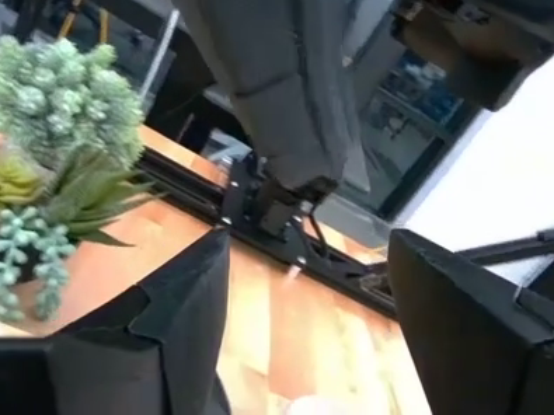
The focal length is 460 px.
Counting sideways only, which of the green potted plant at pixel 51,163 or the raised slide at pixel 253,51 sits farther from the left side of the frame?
the raised slide
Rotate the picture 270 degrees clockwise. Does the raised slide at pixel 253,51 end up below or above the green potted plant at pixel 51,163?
above
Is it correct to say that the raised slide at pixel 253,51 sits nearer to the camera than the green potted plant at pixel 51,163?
yes
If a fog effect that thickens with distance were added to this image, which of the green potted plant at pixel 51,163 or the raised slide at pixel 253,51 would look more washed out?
the green potted plant
